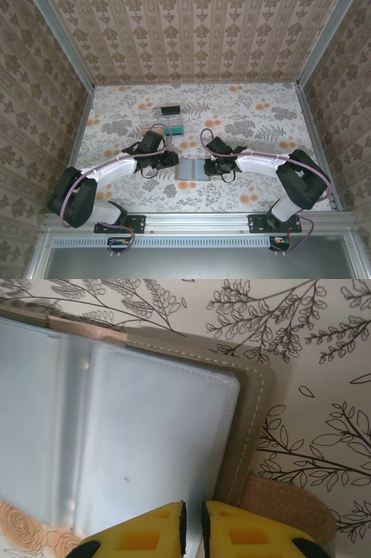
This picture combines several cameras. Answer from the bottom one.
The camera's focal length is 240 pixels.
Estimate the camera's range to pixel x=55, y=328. 111 mm.
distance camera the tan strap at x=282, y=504 88 mm.
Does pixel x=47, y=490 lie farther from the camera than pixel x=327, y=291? Yep.
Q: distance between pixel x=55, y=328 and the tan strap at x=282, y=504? 122 mm.
